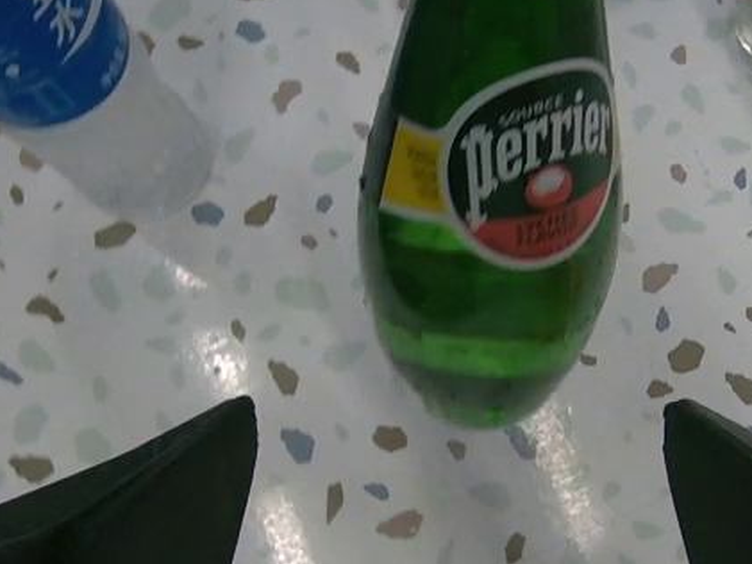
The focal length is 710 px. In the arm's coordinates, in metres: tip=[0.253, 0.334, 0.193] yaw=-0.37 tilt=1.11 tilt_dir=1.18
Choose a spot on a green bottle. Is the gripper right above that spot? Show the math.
Green bottle: pixel (495, 197)
Going straight down, the gripper lands at: (449, 462)
Offset right in the image: about 0.007 m
Offset up in the image: about 0.039 m
Image right, in the arm's axes = (cos(yaw), sin(yaw)) = (cos(-0.37), sin(-0.37)) = (0.932, -0.362)
Image up, in the arm's axes = (-sin(yaw), cos(yaw)) = (0.362, 0.932)
Move = offset right * image right + offset up * image up = 0.007 * (0.932, -0.362) + 0.039 * (0.362, 0.932) = (0.021, 0.034) m
Goal = tip + move = (0.253, 0.334) + (0.021, 0.034) = (0.274, 0.368) m
Distance to move = sqrt(0.021^2 + 0.034^2) = 0.040 m
Lined up (within 0.02 m)? 0.040 >= 0.02, so no
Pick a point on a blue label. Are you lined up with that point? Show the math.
Blue label: pixel (31, 18)
Going straight down, the gripper lands at: (449, 462)
Offset right in the image: about -0.125 m
Offset up in the image: about 0.121 m
Image right, in the arm's axes = (cos(yaw), sin(yaw)) = (cos(-0.37), sin(-0.37)) = (0.932, -0.362)
Image up, in the arm's axes = (-sin(yaw), cos(yaw)) = (0.362, 0.932)
Move = offset right * image right + offset up * image up = -0.125 * (0.932, -0.362) + 0.121 * (0.362, 0.932) = (-0.073, 0.158) m
Goal = tip + move = (0.253, 0.334) + (-0.073, 0.158) = (0.180, 0.492) m
Distance to move = sqrt((-0.073)^2 + 0.158^2) = 0.174 m
Lined up (within 0.02 m)? 0.174 >= 0.02, so no
